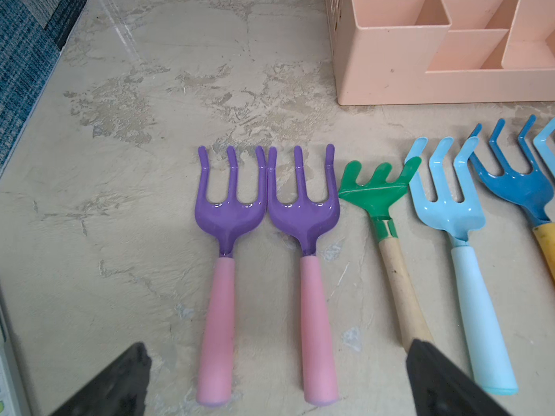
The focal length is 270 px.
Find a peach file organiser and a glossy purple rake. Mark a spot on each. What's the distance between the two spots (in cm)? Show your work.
Peach file organiser: at (432, 40), depth: about 24.1 cm
Glossy purple rake: at (303, 219), depth: about 25.7 cm
Offset across the image: about 19.3 cm
Depth offset = 25.7 - 24.1 = 1.6 cm
Distance = sqrt(offset across the image^2 + depth offset^2) = sqrt(19.3^2 + 1.6^2) = 19.4 cm
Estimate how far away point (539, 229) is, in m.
0.24
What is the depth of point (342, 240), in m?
0.26
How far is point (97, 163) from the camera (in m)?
0.30
